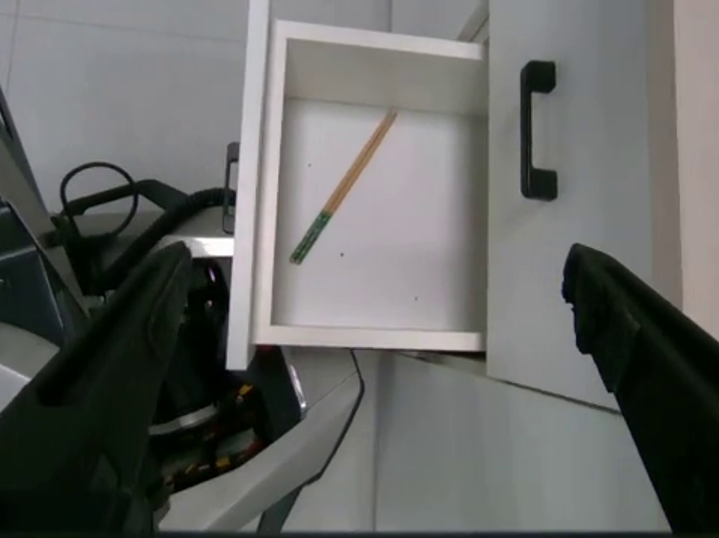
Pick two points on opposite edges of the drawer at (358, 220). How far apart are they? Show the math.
Physical span ≈ 32.1 cm
Edge pixels: (357, 346), (361, 30)
Span in the image = sqrt((361 - 357)^2 + (346 - 30)^2) = 316 px
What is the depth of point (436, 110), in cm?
59.5
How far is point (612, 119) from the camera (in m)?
0.29
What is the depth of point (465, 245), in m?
0.59
